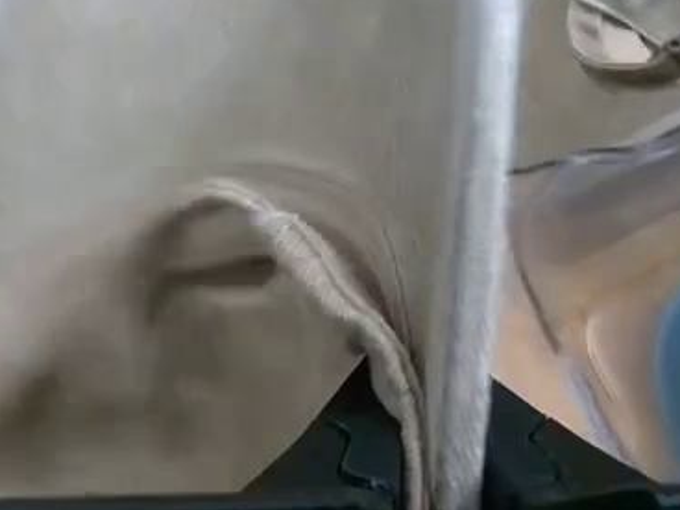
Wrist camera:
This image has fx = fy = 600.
Find the real distance, not the image one, between the spot at (109, 43) and the spot at (93, 180).
A. 1.9cm
B. 3.6cm
C. 0.5cm
D. 1.0cm
B
Work out how far the spot at (475, 318) is from the camera's viewpoint.
A. 5.0cm
B. 3.3cm
C. 7.5cm
D. 2.2cm
C
From this vantage point, how far off is the spot at (115, 213)?
A. 29.1cm
B. 16.1cm
C. 9.0cm
D. 52.3cm
B
Estimate the camera's range to the spot at (21, 111).
A. 27.6cm
B. 16.3cm
B
Along the viewing direction, how far away is the spot at (36, 250)?
A. 16.8cm
B. 8.4cm
A
Is the spot at (145, 122) in excess of 40cm from the lens?
A. No
B. Yes
A
How far is the spot at (21, 111) from the spot at (475, 318)?
A. 9.2cm
B. 14.2cm
B
